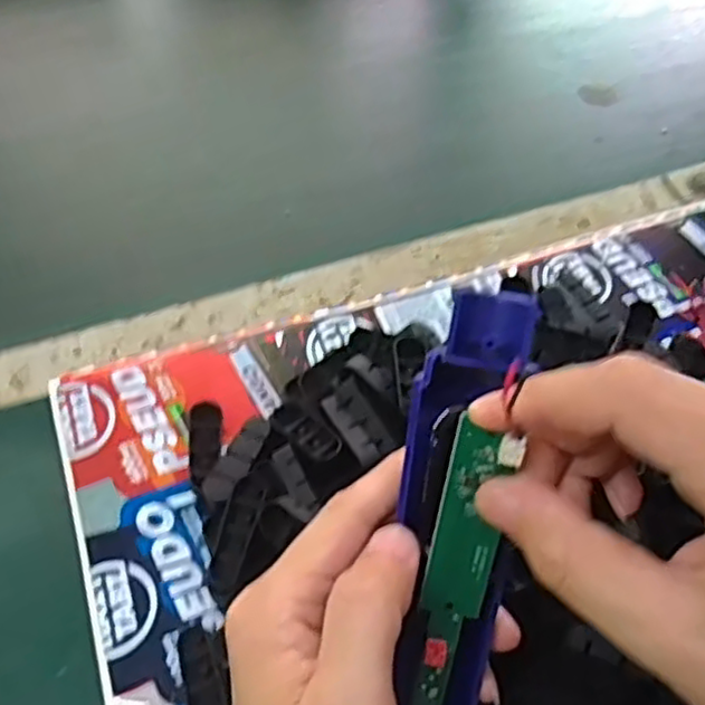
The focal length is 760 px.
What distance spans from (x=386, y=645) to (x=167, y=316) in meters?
0.281

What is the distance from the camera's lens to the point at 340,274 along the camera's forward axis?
46.6 cm

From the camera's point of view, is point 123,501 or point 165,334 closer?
point 123,501

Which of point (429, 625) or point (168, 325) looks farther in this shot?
point (168, 325)

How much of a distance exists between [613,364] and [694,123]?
18.72 inches

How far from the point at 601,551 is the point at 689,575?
0.022 metres

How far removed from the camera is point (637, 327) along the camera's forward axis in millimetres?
421

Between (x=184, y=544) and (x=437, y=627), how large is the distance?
5.99 inches

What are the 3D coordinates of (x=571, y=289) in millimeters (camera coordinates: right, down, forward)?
(123, -35, 425)

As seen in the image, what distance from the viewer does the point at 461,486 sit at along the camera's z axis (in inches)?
8.87

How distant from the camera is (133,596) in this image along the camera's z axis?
34.0 centimetres

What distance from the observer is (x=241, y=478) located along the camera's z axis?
13.63 inches

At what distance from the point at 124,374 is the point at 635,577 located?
0.283 metres

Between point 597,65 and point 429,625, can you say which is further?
point 597,65

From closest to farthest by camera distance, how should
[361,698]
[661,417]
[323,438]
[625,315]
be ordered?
[661,417] → [361,698] → [323,438] → [625,315]

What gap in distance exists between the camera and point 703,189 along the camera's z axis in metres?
0.510

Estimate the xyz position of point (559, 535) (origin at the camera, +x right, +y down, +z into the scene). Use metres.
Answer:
(0.055, 0.049, 0.203)

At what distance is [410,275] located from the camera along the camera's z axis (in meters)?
0.464

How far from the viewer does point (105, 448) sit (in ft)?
1.236

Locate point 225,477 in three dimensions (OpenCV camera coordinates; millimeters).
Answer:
(-58, 57, 349)

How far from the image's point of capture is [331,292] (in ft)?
1.495

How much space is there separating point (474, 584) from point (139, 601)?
0.170 meters

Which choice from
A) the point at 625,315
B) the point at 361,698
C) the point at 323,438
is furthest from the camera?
the point at 625,315
